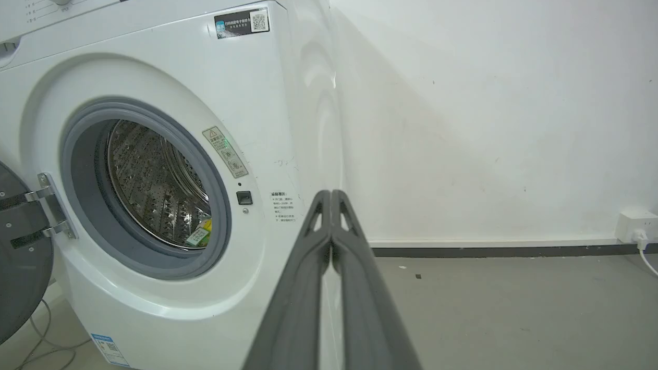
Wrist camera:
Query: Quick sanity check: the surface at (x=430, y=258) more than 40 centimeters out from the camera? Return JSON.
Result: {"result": true}
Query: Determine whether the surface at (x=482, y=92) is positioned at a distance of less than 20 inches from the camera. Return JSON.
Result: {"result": false}
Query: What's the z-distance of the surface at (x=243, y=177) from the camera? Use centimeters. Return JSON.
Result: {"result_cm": 38.1}
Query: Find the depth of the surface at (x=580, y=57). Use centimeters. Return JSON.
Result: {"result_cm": 65.8}
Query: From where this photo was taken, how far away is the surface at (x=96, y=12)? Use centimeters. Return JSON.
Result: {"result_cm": 31.5}
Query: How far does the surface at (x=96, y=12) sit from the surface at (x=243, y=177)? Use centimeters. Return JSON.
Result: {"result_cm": 28.6}
